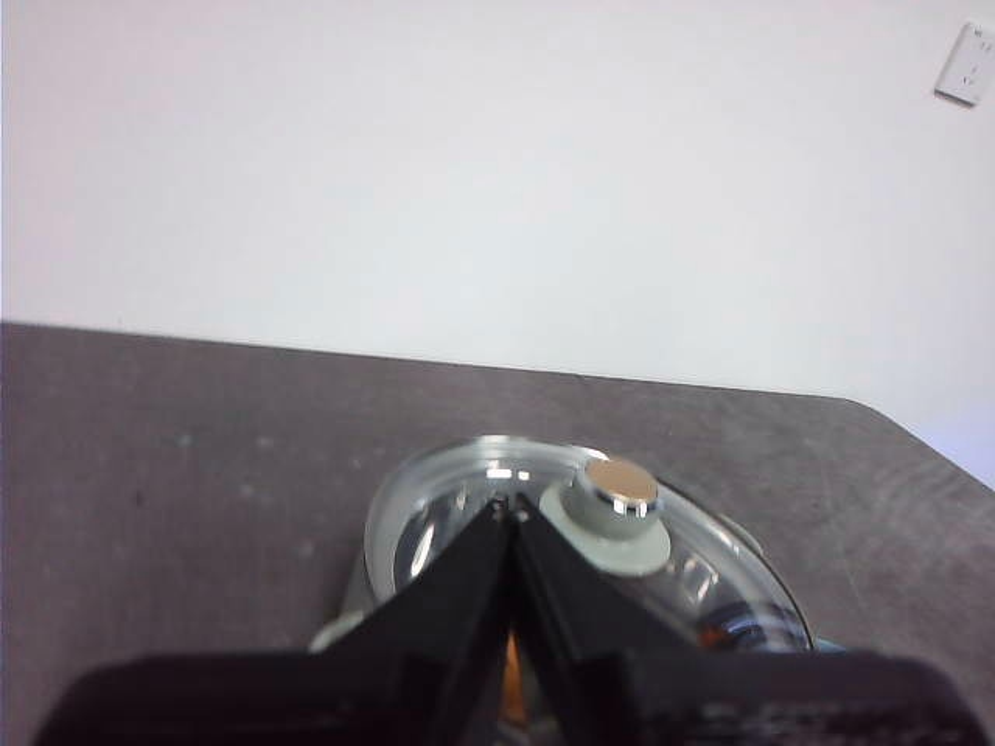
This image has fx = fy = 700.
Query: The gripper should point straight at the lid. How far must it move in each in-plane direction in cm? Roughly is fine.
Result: 11 centimetres to the right, 20 centimetres down.
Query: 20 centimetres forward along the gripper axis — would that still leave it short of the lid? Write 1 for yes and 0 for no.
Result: 1
